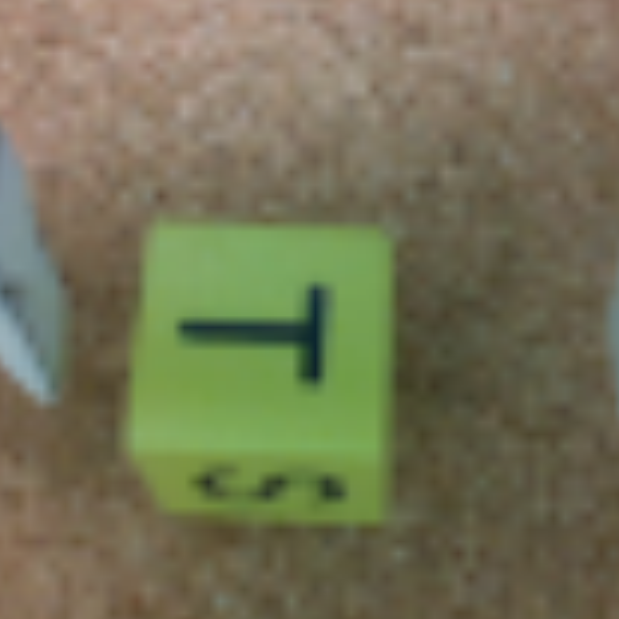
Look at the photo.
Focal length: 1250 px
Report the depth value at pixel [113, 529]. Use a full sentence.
Pixel [113, 529] lies at roughly 0.201 metres from the camera.
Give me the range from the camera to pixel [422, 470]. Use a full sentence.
Pixel [422, 470] sits 0.200 metres from the camera.
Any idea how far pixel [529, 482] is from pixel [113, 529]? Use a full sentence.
Pixel [113, 529] lies at a distance from pixel [529, 482] of about 0.067 metres.
